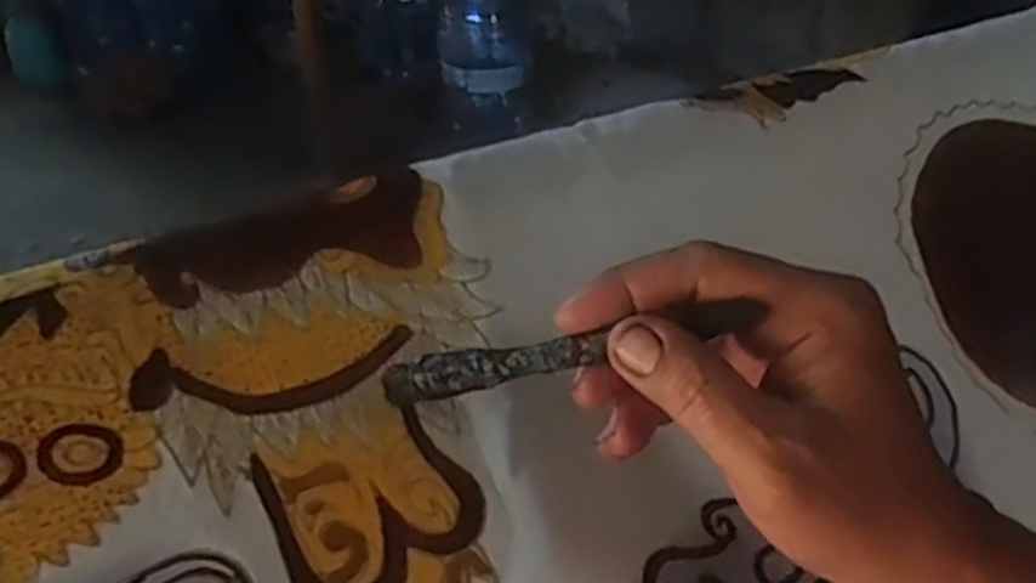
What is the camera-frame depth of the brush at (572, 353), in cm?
32.4
